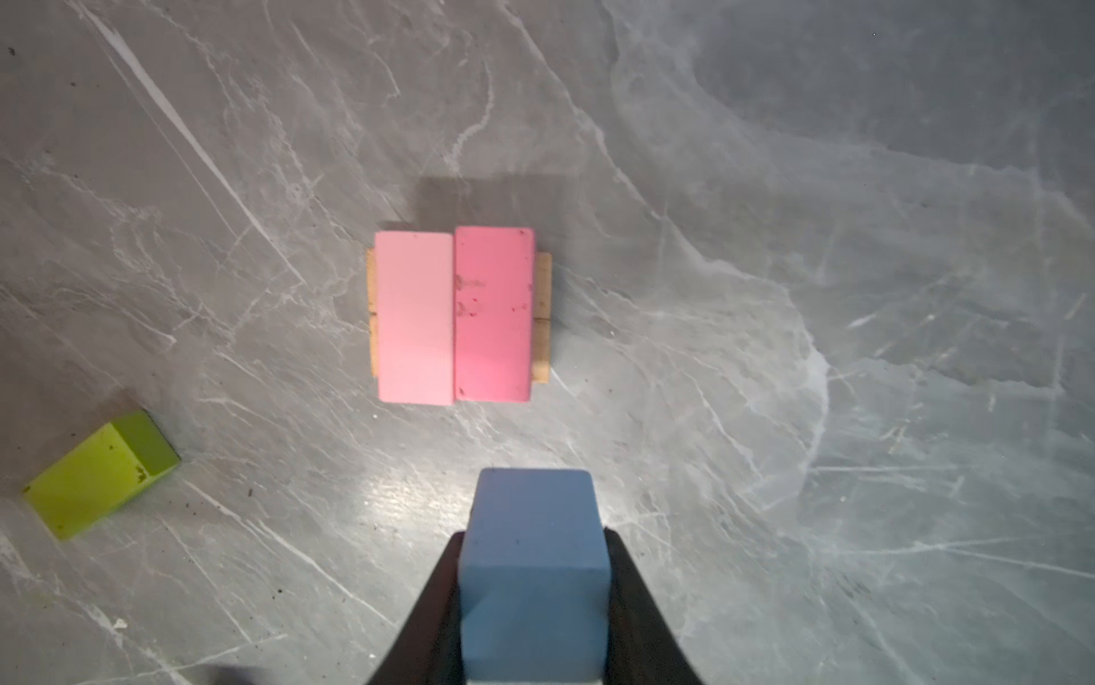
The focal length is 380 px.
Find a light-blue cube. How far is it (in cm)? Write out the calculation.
Location: (534, 555)
Opposite edges: (458, 574), (610, 576)
Size in pixels = √((610 - 458)² + (576 - 574)²) = 152 px
Physical size ≈ 2.9 cm
Distance from the camera = focal length · physical size / size in pixels = 380 · 2.9 / 152 = 7.2 cm
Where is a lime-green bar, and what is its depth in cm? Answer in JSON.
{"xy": [127, 455], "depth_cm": 17.2}
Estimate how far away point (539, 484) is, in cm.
9.6
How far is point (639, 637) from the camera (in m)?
0.063
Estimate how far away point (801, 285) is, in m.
0.163
